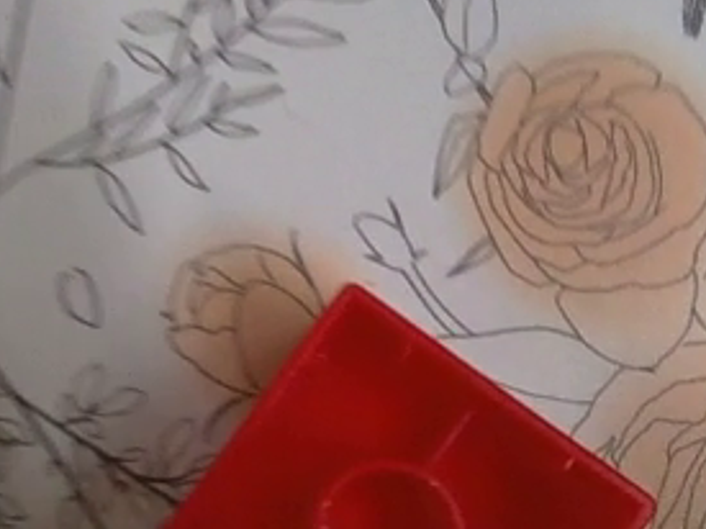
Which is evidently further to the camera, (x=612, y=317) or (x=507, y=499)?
(x=612, y=317)

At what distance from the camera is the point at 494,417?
8.4 centimetres

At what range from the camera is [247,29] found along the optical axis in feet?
0.376

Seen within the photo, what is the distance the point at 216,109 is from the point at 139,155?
10 mm

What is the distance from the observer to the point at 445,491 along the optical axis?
84mm

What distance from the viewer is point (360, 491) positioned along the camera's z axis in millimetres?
83

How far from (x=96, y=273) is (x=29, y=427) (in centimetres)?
1.9

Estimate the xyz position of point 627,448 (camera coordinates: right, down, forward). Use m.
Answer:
(0.028, 0.019, 0.108)

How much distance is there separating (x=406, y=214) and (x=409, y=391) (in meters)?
0.031

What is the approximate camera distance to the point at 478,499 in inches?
3.29

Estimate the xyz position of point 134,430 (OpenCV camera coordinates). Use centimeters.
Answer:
(-2.4, 1.8, 10.7)

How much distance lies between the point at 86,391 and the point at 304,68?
44mm

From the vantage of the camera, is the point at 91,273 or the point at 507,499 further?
the point at 91,273

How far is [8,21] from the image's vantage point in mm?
115

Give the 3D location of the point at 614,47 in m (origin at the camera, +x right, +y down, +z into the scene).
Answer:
(0.028, -0.024, 0.115)

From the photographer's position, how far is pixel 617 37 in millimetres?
115

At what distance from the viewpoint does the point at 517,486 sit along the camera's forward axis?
0.084 metres

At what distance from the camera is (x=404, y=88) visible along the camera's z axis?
4.47 inches
